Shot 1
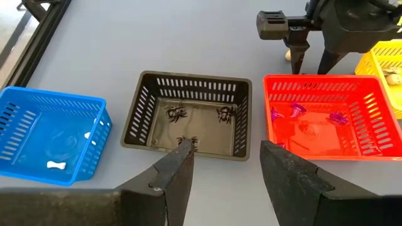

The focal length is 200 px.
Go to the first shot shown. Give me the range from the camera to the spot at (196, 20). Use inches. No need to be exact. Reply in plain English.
Approximately 16 inches.
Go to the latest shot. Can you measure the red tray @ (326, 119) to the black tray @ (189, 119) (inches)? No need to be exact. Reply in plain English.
It comes to 8 inches.
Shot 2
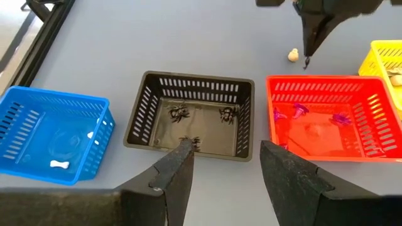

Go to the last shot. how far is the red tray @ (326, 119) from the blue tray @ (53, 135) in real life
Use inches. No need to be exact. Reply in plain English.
Somewhere around 16 inches.
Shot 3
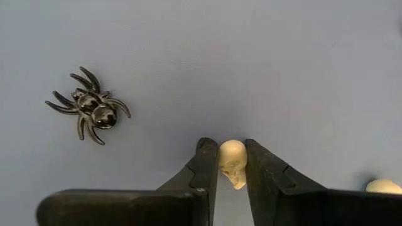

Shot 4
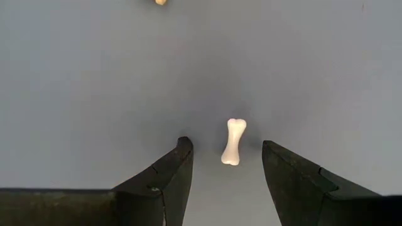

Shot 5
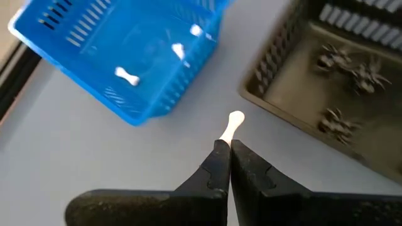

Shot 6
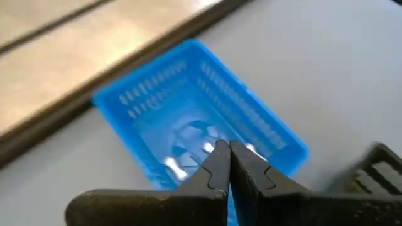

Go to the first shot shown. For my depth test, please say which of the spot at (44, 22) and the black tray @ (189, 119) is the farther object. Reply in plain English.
The spot at (44, 22) sits farther back.
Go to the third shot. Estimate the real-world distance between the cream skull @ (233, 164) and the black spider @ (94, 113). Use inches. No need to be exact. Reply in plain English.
About 3 inches.
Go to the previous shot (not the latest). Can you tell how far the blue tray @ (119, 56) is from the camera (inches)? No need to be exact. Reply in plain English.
About 8 inches.
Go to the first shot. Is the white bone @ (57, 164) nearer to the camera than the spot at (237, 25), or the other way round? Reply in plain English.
The white bone @ (57, 164) is closer to the camera.
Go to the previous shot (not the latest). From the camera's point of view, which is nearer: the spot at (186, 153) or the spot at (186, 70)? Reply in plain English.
Looks like the spot at (186, 70).
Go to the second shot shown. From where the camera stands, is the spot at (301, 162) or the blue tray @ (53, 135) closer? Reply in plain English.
The spot at (301, 162) is closer.
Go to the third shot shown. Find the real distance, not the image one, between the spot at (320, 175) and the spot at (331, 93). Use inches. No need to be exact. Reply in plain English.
That's roughly 2 inches.
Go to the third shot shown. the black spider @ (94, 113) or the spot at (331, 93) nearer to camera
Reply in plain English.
The black spider @ (94, 113) is closest.
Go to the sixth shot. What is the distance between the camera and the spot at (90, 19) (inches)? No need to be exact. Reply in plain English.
Approximately 11 inches.
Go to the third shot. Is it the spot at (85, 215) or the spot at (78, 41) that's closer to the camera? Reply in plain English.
the spot at (85, 215)
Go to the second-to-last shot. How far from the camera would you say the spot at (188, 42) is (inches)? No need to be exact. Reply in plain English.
The camera is 8 inches from the spot at (188, 42).
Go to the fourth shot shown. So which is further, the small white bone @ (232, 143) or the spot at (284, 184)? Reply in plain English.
The small white bone @ (232, 143) is further away.
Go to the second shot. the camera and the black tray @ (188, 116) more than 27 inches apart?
no
